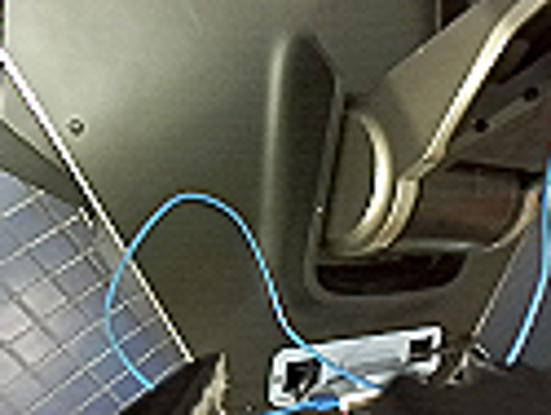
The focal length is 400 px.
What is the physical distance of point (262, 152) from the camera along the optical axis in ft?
1.050

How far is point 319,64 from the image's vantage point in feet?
1.024

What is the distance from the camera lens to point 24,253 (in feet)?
1.753

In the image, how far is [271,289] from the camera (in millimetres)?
330

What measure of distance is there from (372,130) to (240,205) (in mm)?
115

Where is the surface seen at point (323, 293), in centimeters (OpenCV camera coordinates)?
(4.1, 7.4, 33.7)

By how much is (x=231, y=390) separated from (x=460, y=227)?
0.761ft

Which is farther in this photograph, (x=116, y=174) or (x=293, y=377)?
(x=293, y=377)

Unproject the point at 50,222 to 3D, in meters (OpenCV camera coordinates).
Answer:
(-0.313, 0.022, 0.543)

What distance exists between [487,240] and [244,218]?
212mm

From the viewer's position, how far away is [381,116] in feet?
0.936

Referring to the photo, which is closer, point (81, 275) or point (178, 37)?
point (178, 37)

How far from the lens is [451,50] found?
251 mm

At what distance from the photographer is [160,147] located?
281mm

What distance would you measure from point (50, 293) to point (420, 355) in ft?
1.655

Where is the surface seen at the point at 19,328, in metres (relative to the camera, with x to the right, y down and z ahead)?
(-0.365, 0.173, 0.550)

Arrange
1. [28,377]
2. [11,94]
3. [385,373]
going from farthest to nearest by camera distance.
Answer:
1. [28,377]
2. [385,373]
3. [11,94]

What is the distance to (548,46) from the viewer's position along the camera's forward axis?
25.3 cm

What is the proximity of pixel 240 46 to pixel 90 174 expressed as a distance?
146 millimetres

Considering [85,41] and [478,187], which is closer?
[85,41]

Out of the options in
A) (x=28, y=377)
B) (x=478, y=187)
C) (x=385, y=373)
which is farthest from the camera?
(x=28, y=377)

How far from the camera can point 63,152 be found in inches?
9.89

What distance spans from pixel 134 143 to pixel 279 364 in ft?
0.734
